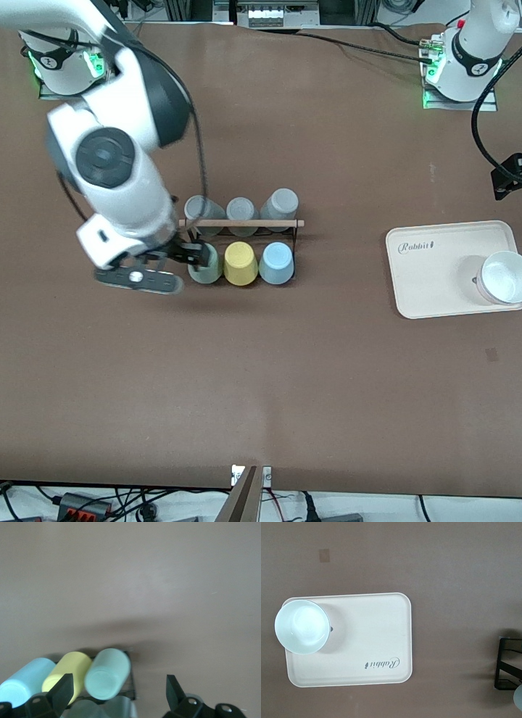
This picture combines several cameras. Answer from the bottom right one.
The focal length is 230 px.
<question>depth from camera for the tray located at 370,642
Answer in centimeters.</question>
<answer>55.4 centimeters</answer>
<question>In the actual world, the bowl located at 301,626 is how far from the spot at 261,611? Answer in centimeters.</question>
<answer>10.9 centimeters</answer>
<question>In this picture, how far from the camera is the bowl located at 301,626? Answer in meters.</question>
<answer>0.521 meters</answer>
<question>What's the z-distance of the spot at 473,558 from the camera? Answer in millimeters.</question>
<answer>564 millimeters</answer>
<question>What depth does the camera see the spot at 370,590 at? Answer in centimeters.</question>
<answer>54.7 centimeters</answer>
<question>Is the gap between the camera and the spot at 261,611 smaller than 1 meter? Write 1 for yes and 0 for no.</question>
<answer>1</answer>
